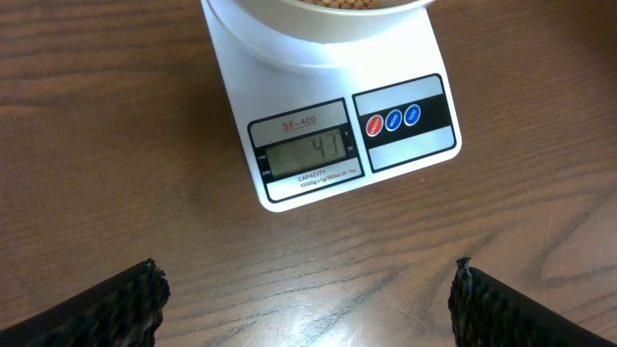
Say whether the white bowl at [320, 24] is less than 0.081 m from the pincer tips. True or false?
false

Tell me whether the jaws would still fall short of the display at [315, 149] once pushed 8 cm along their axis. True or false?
true

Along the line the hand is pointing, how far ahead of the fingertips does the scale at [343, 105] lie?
About 13.8 cm, forward only.

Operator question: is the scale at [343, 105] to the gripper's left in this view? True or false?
false

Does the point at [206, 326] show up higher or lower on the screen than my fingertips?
In the frame, the point at [206, 326] appears lower than the fingertips.

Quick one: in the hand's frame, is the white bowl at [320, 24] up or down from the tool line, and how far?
Move the gripper 7.1 cm up.

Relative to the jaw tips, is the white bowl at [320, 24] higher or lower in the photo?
The white bowl at [320, 24] is higher in the photo.

